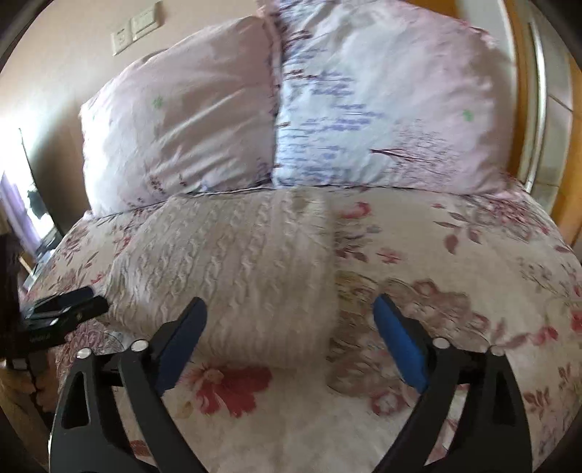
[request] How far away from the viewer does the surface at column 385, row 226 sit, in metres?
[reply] 0.256 m
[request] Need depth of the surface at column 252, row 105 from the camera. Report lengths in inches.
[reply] 12.5 in
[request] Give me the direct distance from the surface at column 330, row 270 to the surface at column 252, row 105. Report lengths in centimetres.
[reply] 30.2 cm
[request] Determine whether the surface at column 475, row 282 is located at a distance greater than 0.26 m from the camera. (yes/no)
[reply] no
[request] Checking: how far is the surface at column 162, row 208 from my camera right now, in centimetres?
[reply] 26.1 cm
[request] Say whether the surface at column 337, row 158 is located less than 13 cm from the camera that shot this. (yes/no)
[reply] no
